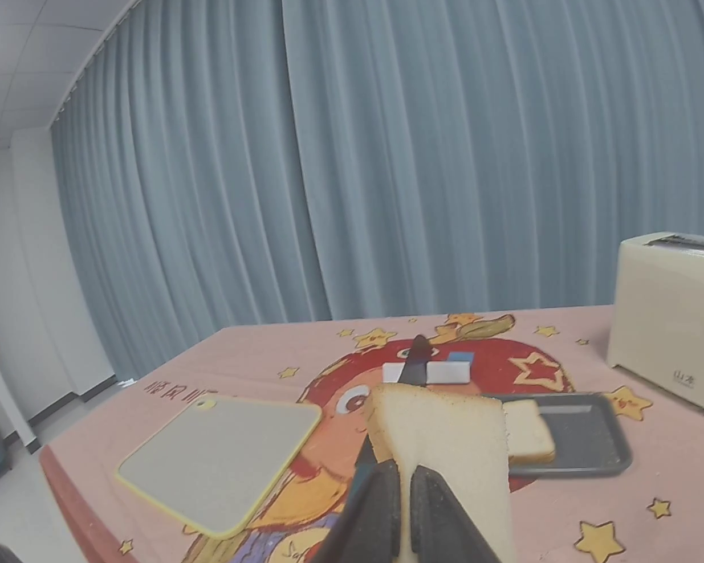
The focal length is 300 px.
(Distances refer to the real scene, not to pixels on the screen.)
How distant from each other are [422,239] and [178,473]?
3.187 feet

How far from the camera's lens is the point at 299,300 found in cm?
135.6

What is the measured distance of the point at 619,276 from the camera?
0.827 feet

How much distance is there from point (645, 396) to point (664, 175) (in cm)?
96.8

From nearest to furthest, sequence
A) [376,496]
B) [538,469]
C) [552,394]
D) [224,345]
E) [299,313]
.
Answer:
[376,496] → [538,469] → [552,394] → [224,345] → [299,313]

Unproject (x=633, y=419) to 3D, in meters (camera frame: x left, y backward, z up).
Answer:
(-0.271, -0.188, -0.131)

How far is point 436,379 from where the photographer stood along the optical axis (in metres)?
0.351

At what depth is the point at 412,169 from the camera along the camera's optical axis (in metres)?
0.997

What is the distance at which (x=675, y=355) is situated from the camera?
0.182 metres

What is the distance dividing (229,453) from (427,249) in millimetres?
917

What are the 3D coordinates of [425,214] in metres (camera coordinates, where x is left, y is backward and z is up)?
(-0.255, -1.027, 0.242)

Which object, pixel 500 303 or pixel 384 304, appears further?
pixel 384 304

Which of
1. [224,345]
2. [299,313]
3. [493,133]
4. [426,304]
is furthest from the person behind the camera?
[299,313]

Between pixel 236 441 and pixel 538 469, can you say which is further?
pixel 236 441

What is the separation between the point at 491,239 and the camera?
951mm

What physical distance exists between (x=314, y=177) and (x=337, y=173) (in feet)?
0.298

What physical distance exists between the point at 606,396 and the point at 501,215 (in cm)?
80.4

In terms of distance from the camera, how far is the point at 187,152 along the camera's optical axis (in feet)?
4.684

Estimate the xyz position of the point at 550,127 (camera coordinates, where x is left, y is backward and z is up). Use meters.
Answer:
(-0.614, -0.772, 0.523)

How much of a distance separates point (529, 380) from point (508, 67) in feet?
3.259

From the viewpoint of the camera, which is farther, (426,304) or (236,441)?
(426,304)

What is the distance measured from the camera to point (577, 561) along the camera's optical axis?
4.03 inches

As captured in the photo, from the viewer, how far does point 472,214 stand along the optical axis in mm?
955
